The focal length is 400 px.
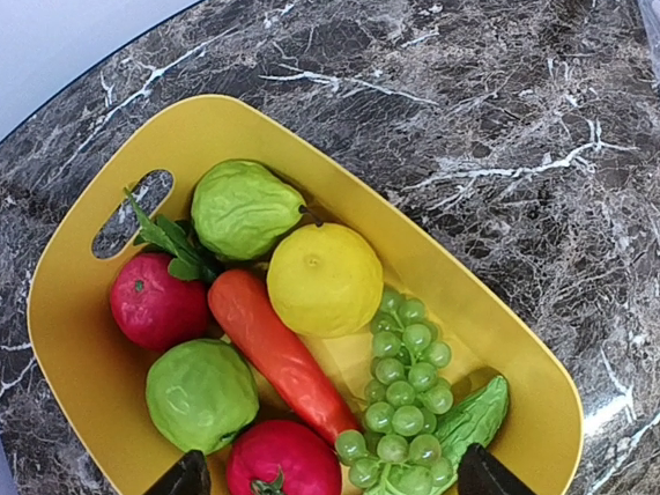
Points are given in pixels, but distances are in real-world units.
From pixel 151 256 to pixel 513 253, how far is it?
0.875ft

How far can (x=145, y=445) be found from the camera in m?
0.213

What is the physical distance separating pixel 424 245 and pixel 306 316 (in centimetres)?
8.4

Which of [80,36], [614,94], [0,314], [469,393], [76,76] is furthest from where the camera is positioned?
[76,76]

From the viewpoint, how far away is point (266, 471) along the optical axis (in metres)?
0.208

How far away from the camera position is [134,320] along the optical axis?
0.806ft

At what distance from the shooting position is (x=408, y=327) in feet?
0.825

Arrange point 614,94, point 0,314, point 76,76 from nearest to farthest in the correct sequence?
point 614,94 < point 0,314 < point 76,76

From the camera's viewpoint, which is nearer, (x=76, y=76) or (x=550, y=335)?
(x=550, y=335)

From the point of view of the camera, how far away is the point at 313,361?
0.262 metres

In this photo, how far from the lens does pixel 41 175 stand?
38.9 cm

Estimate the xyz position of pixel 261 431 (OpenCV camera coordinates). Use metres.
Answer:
(-0.042, 0.114, 0.225)

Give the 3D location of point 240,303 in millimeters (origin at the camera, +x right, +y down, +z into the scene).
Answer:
(-60, 37, 260)

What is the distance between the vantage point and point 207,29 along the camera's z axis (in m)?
0.392

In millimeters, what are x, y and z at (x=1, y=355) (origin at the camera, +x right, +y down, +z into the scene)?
(-386, 124, 342)

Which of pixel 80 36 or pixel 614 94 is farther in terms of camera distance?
pixel 80 36

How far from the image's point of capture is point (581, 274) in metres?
0.267

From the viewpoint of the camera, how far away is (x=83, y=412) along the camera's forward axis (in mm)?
195

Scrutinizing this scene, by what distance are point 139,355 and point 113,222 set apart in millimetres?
144

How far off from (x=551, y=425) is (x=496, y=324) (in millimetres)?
65

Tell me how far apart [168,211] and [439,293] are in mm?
200

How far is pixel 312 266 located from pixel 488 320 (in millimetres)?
102

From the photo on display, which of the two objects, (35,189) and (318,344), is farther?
(35,189)
